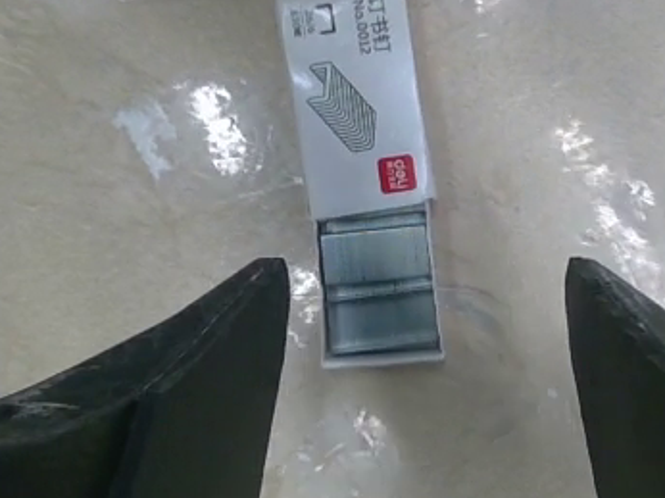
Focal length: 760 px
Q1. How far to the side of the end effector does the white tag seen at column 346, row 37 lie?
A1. Left by 2 centimetres.

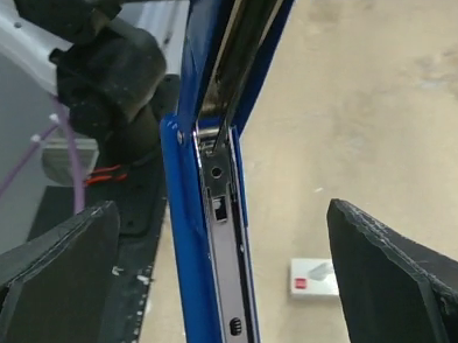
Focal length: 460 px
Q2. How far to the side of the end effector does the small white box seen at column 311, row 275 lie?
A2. Right by 7 centimetres.

